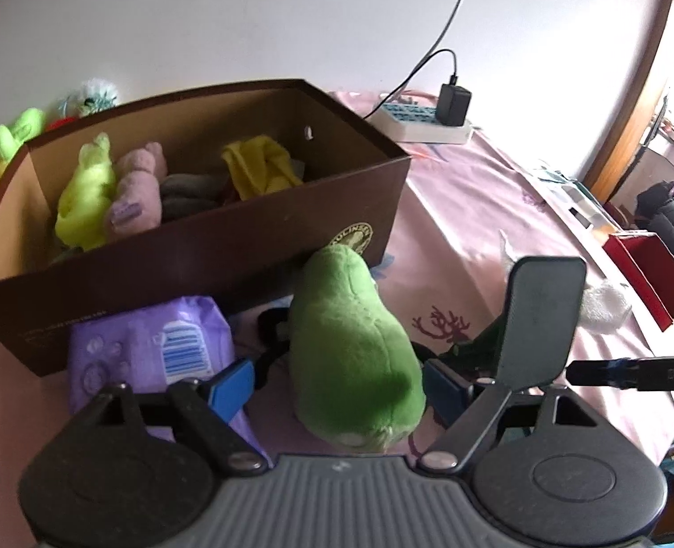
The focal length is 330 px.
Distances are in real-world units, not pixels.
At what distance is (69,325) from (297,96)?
0.323m

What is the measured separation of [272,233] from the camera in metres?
0.190

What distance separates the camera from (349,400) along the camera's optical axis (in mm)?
151

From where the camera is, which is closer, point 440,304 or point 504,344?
point 504,344

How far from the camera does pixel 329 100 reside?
11.58 inches

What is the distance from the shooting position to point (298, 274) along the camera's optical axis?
9.44 inches

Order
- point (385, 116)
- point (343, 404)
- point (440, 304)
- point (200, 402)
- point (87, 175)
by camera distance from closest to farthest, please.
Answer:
point (200, 402), point (343, 404), point (87, 175), point (440, 304), point (385, 116)

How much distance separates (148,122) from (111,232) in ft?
0.551

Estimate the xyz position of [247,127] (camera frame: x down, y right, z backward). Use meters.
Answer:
(-0.168, -0.103, -0.345)

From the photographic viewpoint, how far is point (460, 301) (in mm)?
286

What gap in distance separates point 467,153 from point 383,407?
1.587 feet

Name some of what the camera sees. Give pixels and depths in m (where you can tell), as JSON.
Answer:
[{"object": "lime plush", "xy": [88, 196], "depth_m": 0.202}, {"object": "purple wipes pack", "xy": [155, 344], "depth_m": 0.155}, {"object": "yellow cloth", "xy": [261, 165], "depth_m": 0.301}, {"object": "brown cardboard box", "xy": [225, 250], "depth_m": 0.178}, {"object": "pink plush", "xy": [136, 191], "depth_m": 0.199}, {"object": "red box", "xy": [645, 272]}]

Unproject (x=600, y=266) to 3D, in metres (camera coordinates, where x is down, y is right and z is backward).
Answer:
(-0.013, 0.372, -0.359)

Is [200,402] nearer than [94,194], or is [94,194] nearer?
[200,402]

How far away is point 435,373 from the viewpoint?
12.4 cm

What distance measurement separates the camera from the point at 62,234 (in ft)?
0.628

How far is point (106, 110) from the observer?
240 millimetres

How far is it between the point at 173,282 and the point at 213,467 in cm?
13.7
